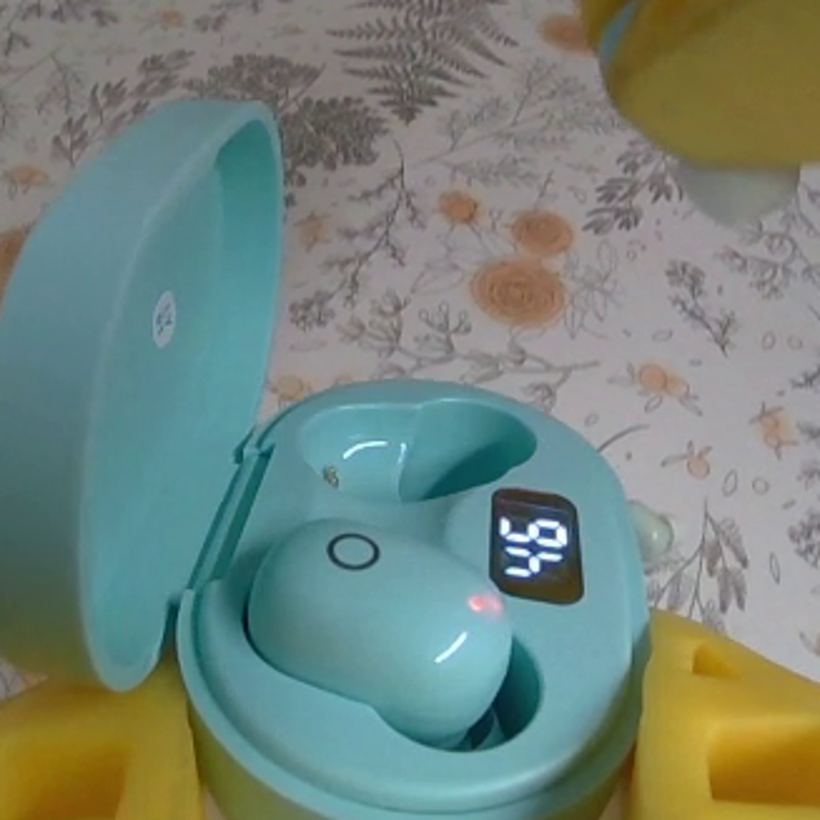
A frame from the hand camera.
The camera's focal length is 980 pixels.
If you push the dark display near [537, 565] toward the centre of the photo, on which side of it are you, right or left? right
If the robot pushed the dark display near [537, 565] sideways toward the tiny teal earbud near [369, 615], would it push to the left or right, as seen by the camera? left
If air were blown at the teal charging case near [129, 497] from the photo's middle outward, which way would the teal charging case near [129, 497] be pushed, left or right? left
